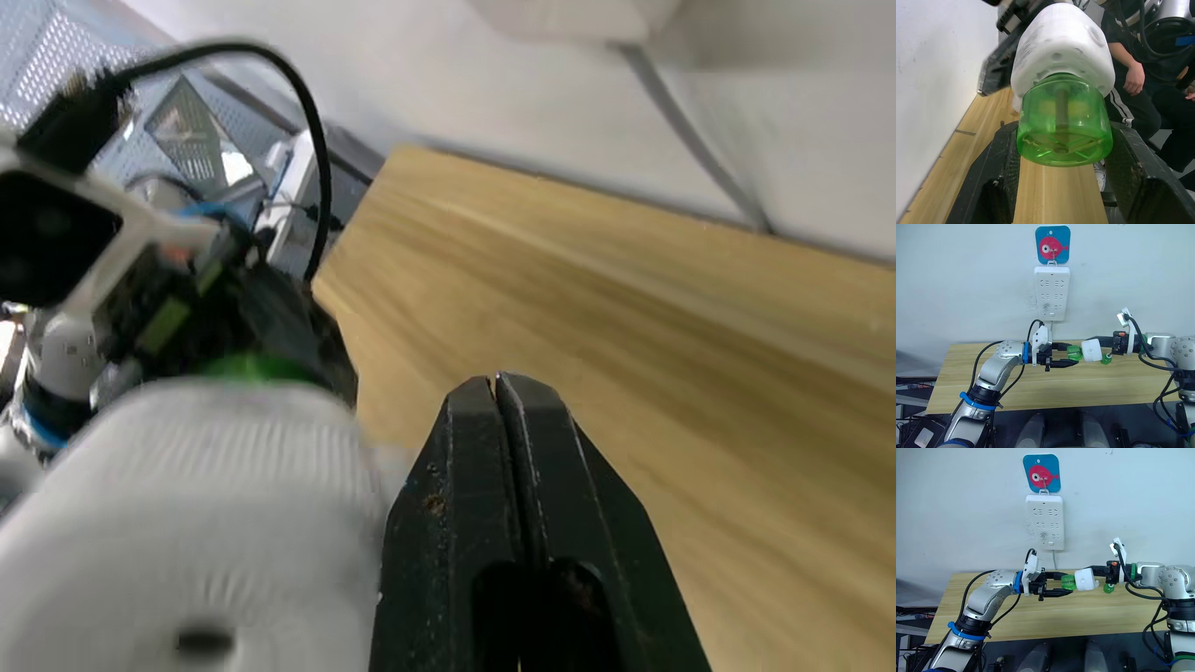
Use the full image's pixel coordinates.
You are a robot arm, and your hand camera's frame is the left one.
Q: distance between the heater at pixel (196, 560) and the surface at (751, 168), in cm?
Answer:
31.5 cm.
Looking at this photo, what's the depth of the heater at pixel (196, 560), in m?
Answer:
0.073 m.
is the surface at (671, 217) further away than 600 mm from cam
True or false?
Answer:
False.
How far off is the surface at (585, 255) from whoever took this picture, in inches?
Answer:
16.1 in.
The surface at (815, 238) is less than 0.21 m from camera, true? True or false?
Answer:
False.
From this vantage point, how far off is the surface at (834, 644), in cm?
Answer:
22.7 cm.
